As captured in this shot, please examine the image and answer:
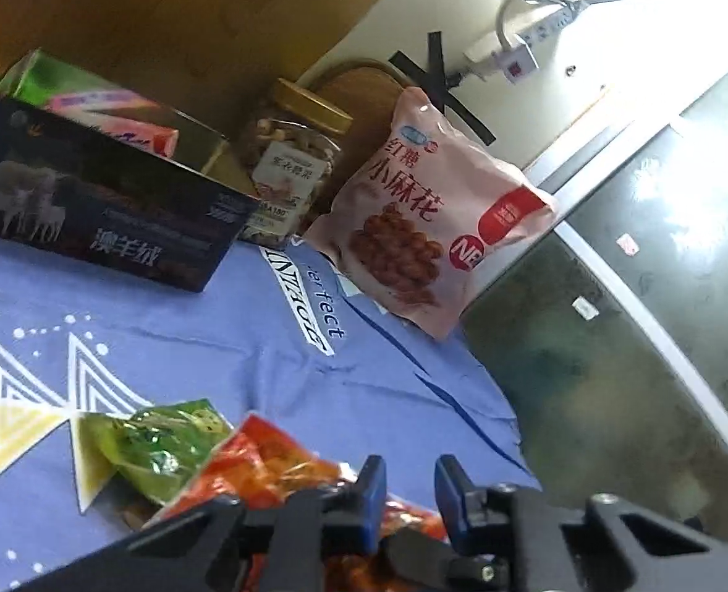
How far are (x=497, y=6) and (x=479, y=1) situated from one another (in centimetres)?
2.8

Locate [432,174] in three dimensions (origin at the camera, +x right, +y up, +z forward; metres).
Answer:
(0.072, 0.134, 0.490)

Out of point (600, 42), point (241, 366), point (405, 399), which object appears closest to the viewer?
point (241, 366)

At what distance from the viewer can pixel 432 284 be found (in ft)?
1.70

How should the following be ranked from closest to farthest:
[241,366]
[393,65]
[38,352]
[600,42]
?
[38,352] → [241,366] → [393,65] → [600,42]

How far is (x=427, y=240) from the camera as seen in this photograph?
50.0 centimetres

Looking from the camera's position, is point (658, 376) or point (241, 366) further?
point (658, 376)

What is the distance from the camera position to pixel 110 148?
0.721 ft

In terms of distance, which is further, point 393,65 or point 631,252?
point 631,252

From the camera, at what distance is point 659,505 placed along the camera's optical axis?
0.46m

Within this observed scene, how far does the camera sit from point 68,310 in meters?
0.21

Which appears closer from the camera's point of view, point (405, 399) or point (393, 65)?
point (405, 399)

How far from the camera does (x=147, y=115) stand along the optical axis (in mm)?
324

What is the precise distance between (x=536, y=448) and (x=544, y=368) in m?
0.11

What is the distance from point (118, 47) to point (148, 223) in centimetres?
23.1

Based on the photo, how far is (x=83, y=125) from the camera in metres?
0.20

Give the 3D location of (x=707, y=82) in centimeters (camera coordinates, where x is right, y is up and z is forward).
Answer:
(52.7, 37.2, 53.1)

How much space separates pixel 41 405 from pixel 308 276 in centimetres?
30.2

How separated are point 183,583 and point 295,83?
48.3cm

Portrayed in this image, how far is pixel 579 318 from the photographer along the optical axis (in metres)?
0.60

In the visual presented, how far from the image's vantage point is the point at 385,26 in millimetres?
444

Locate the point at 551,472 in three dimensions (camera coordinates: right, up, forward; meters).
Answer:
(0.256, -0.239, 0.561)

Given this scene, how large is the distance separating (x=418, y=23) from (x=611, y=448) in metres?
0.58
